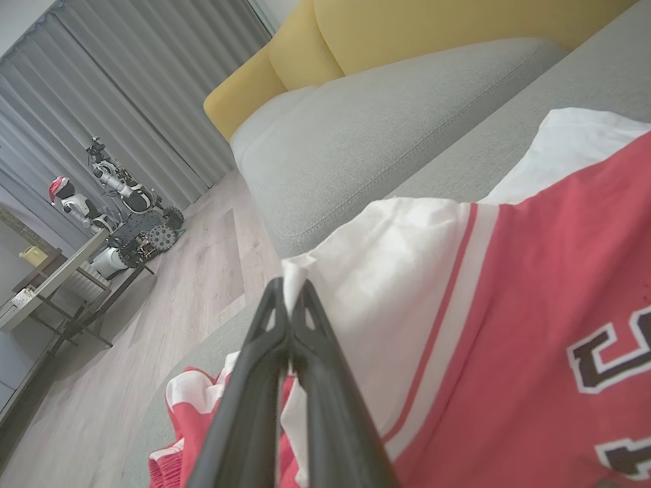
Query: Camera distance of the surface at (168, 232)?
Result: 252.6 centimetres.
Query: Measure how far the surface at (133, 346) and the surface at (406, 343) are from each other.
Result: 171.5 centimetres.
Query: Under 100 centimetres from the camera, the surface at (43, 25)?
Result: No.
